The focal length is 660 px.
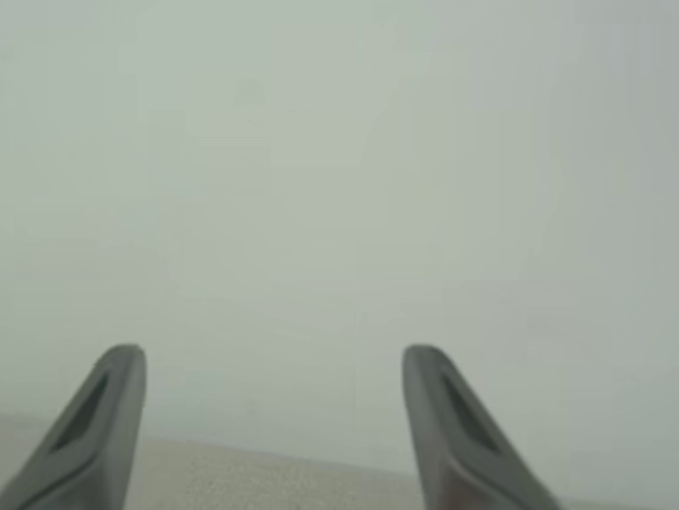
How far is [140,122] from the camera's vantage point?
61.4 centimetres

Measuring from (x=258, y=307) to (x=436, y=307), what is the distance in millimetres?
170

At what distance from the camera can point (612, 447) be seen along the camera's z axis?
0.627 m

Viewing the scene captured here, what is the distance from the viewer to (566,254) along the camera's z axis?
600 millimetres

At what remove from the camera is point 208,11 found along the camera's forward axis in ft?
1.940

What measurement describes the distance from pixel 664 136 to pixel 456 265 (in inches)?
7.64

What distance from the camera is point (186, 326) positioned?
0.646 meters

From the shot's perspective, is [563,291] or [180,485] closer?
[180,485]

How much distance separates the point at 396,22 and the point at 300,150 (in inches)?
5.19

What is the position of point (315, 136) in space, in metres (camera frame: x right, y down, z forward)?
(-0.024, -0.105, 0.601)

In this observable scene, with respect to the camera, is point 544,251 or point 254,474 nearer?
point 254,474

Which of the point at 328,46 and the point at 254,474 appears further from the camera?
the point at 328,46

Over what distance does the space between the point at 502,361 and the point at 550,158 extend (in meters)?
0.185

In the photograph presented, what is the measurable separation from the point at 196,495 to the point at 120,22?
1.416ft

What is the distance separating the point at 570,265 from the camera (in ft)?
1.975

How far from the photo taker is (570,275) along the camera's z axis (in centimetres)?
60.4

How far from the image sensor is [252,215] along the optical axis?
619 mm

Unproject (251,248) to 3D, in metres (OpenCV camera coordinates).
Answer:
(-0.085, -0.006, 0.625)

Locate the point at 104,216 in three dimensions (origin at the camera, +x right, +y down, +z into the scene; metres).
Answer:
(-0.233, -0.039, 0.633)

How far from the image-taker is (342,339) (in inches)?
24.94

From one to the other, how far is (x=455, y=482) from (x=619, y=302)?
571 millimetres
